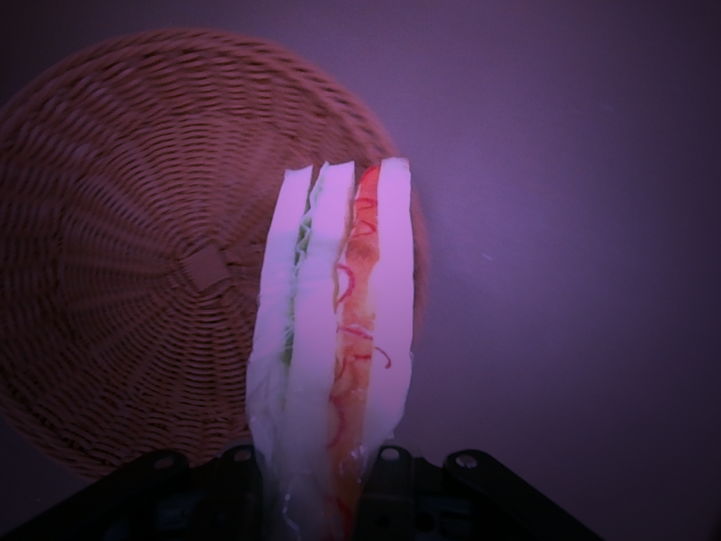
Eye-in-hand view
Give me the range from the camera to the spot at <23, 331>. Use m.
around 0.290m
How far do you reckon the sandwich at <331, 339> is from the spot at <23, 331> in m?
around 0.268m
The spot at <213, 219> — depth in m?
around 0.306m
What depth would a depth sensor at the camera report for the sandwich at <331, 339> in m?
around 0.129m
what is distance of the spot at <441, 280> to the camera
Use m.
around 0.328m
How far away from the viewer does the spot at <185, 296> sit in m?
around 0.310m
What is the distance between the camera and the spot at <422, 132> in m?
around 0.324m
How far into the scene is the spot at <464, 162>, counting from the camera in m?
around 0.325m
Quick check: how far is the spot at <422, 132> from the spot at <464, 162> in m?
around 0.038m
